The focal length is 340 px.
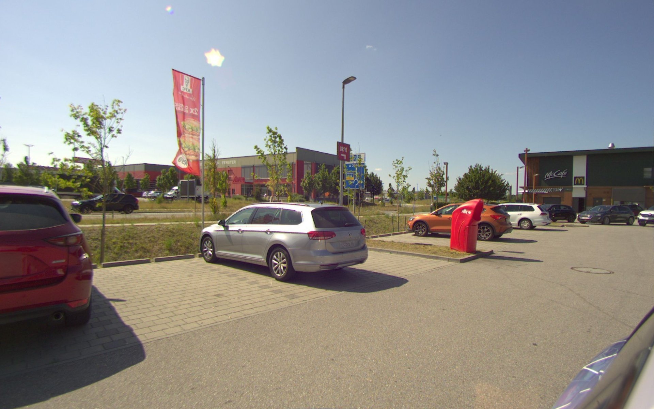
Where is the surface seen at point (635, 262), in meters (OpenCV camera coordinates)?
(7.72, 1.47, 8.33)

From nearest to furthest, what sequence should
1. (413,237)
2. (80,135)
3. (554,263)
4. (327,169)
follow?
(554,263)
(80,135)
(413,237)
(327,169)

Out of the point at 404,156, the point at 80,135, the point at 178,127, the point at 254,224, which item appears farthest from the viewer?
the point at 404,156

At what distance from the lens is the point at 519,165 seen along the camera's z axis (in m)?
41.6

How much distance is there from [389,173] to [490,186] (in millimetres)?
26863

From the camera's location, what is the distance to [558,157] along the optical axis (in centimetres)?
5403

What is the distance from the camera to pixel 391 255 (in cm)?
937

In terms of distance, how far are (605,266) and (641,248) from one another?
13.8 ft

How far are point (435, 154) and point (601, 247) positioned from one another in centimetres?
2074

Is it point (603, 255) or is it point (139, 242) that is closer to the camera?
point (603, 255)

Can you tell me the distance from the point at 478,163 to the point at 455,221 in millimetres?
40869

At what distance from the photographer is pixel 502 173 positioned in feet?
178

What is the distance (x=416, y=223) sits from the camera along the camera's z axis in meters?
15.4

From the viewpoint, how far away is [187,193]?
163 feet

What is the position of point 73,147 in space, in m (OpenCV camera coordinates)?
(-7.86, -1.60, 10.66)

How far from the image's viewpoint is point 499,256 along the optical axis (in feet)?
30.6

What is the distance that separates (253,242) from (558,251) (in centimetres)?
933

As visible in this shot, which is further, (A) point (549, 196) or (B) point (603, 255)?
(A) point (549, 196)

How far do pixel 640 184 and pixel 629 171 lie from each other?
2254 millimetres

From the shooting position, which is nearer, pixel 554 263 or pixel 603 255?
pixel 554 263

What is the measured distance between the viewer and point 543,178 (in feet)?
181

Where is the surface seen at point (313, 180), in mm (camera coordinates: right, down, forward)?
(-1777, -3611, 63576)

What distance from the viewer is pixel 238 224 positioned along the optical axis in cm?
758
